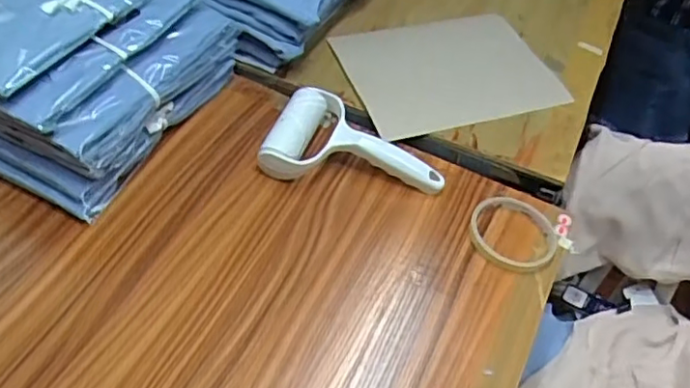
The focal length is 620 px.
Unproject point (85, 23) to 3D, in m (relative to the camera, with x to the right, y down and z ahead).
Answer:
(-0.248, -0.163, 0.590)

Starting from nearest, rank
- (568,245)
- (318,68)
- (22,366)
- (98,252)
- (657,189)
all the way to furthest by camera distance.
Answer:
(22,366), (98,252), (568,245), (318,68), (657,189)

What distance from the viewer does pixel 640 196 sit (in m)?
0.86

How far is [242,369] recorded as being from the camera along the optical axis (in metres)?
0.53

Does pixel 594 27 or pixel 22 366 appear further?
pixel 594 27

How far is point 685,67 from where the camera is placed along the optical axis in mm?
1038

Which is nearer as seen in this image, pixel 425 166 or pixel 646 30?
pixel 425 166

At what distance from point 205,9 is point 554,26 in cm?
49.2

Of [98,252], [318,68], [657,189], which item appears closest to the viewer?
[98,252]

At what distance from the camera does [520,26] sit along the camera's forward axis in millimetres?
863

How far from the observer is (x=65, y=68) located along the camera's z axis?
0.57m

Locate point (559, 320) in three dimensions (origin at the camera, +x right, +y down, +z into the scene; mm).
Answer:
(339, 201, 979)

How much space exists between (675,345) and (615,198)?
0.872ft

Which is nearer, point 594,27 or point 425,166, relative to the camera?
point 425,166

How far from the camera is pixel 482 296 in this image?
593 millimetres

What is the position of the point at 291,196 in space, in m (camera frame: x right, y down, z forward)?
(-0.056, 0.003, 0.650)

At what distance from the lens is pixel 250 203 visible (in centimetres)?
64.3

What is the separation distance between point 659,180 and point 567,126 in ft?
0.74

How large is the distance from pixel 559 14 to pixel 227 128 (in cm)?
52.6

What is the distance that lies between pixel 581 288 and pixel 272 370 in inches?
26.09

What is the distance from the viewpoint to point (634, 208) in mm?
873

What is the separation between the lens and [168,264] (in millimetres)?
586

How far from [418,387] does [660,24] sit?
0.82 m
